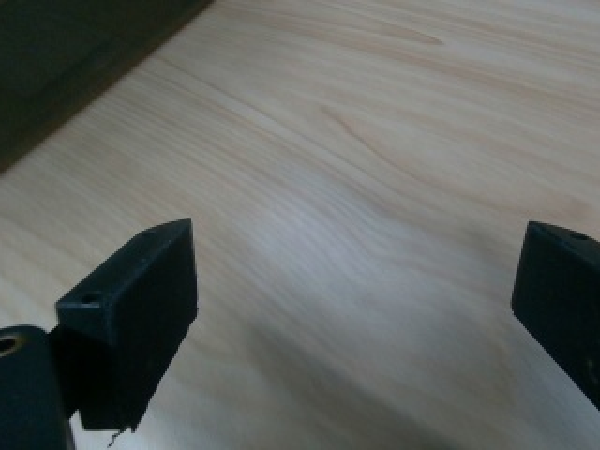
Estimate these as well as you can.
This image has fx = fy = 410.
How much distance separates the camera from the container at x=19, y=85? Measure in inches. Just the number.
7.8
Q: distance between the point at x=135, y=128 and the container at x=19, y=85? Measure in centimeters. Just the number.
7.7
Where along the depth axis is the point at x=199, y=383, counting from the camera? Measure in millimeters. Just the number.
114
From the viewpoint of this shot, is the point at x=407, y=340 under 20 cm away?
Yep.
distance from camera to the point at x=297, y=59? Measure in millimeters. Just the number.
181
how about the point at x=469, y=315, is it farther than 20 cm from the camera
Nope.
